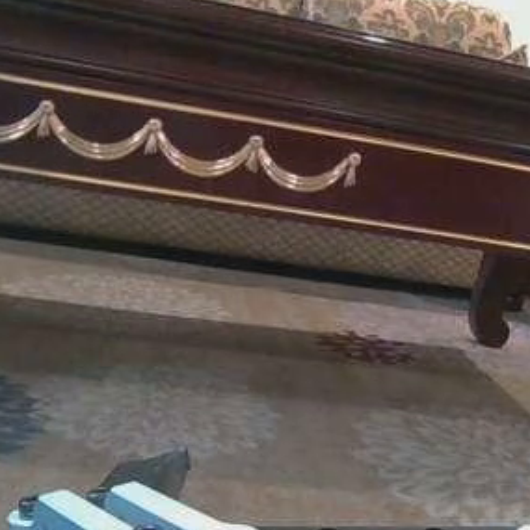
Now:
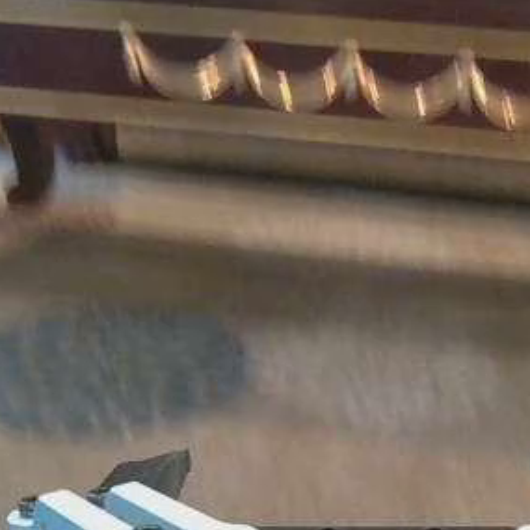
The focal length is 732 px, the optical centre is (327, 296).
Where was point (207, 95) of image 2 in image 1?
[6, 142]
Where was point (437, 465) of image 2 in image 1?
[227, 493]
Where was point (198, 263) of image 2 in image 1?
out of view
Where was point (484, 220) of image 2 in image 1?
[253, 280]
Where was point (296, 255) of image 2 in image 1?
[72, 309]
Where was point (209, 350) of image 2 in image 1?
out of view
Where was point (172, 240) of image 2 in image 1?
out of view
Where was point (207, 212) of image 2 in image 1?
out of view
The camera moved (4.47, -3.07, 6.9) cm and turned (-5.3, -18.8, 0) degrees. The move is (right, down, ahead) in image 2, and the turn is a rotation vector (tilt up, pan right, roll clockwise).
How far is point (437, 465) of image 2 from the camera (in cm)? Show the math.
Match in image 1: (227, 493)
Lens distortion: small
Without the rotation = (227, 493) rotated by (5.3, 18.8, 0) degrees = (469, 423)
Shift in y = 423 − 465 = -42 px
Pixels from centre = 423 − 296 = 127 px
Depth = (focal length × move down − pixels from centre × move ahead) / shift = (732 × (-3.07) − 127 × 6.9) / (-42) = (-2247.24 − 876.3) / (-42) = -3123.54 / (-42) = 74.4 cm
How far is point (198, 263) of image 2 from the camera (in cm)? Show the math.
Match in image 1: out of view, so can't triangulate
Depth by eye ≈ 130.4 cm
